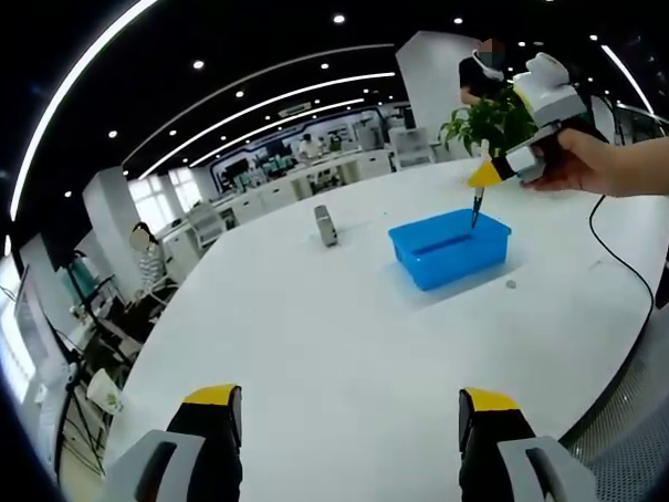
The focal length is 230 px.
Q1. distance camera the potted plant at x=495, y=115
Answer in m. Just the number.
A1. 0.47

Q2. How much farther into the scene does the point at x=286, y=164 lie than the point at x=522, y=324? Answer in m. Just the number.
A2. 4.94

Q3. 2m — is the point at x=211, y=250 closer than that to the camera? (yes/no)
A3. yes

Q4. Verify: the point at x=263, y=194 has smaller depth from the camera than the point at x=368, y=302. (yes/no)
A4. no

Q5. What distance separates the point at x=368, y=302 from the potted plant at x=495, y=115? Answer in m. Just the number.
A5. 0.64

Q6. What is the distance between the camera and the point at x=307, y=125? Answer in m. Just the number.
A6. 4.90

Q7. Work out how far the point at x=212, y=210 is from the camera's viewpoint. Answer in m. Just the number.
A7. 2.64

